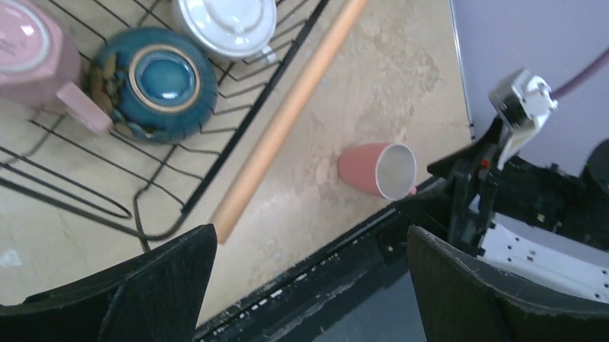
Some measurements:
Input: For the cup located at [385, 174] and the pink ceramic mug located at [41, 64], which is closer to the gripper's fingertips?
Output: the pink ceramic mug
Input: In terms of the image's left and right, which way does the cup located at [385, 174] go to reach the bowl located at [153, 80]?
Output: left
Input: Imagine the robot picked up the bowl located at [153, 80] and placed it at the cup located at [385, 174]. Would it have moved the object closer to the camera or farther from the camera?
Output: farther
